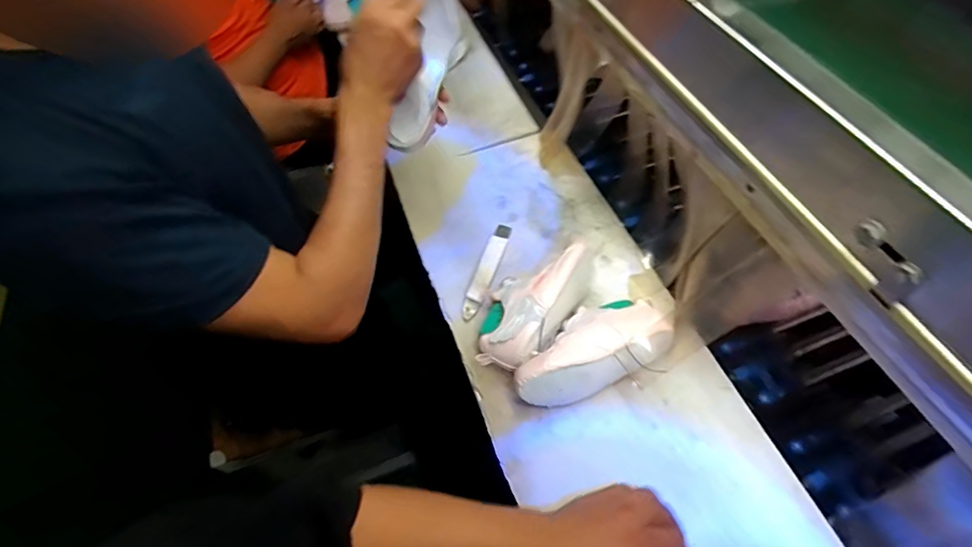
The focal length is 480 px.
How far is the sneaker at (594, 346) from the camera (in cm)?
57.8
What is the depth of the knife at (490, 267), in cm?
68.7
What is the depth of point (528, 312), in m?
0.585
